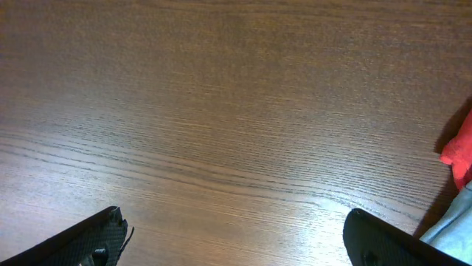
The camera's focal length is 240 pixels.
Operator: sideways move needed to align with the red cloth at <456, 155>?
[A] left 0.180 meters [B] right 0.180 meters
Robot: B
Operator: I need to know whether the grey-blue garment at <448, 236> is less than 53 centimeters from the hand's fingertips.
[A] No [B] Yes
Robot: B
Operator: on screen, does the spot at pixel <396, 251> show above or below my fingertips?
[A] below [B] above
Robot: A
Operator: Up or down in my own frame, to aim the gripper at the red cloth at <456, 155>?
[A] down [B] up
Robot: A
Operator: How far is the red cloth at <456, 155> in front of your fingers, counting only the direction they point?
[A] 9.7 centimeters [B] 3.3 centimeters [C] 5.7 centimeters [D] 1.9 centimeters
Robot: A
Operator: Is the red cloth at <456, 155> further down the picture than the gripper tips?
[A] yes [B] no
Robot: B
